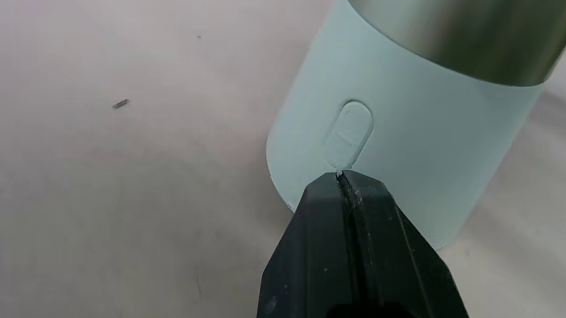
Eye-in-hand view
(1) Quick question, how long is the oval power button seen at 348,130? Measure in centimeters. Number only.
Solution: 1.9
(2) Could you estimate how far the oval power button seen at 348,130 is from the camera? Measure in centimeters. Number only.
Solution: 10.4
